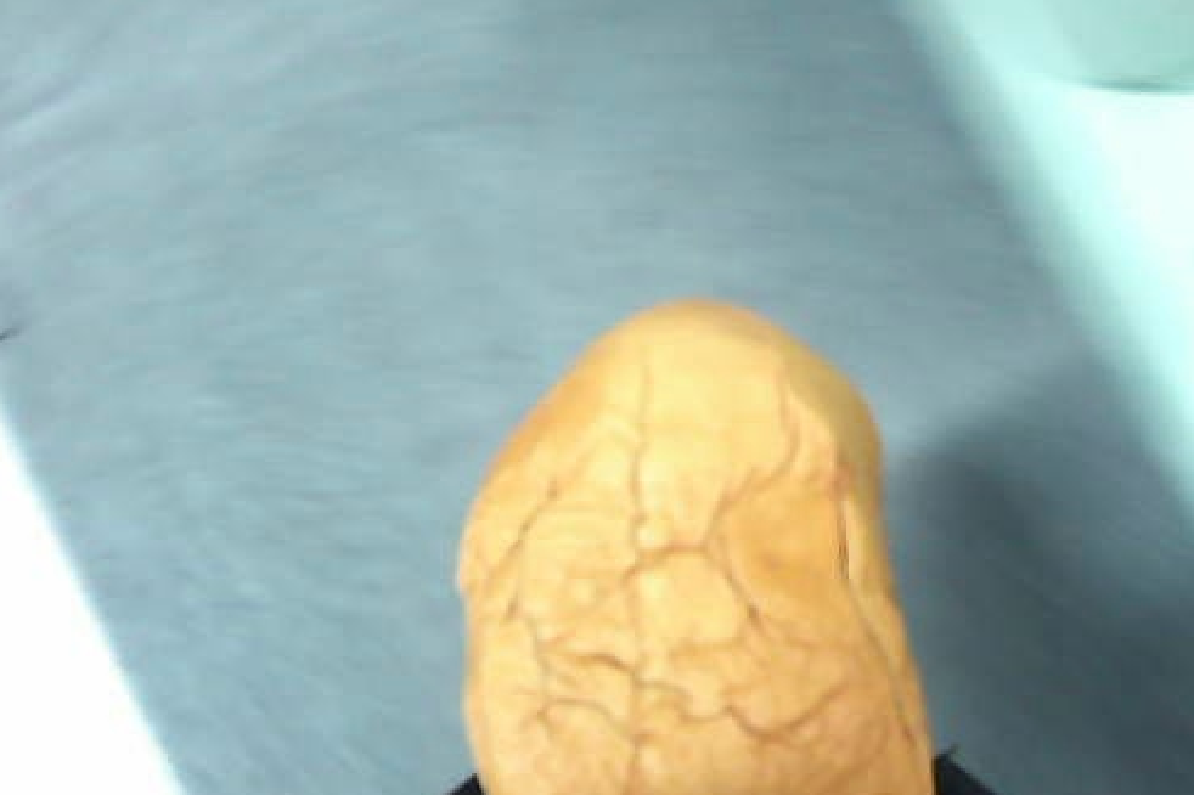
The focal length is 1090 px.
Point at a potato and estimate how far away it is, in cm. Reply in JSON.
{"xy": [694, 711], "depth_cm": 9.4}
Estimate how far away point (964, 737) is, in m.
0.224
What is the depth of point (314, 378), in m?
0.239
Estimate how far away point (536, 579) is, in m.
0.101
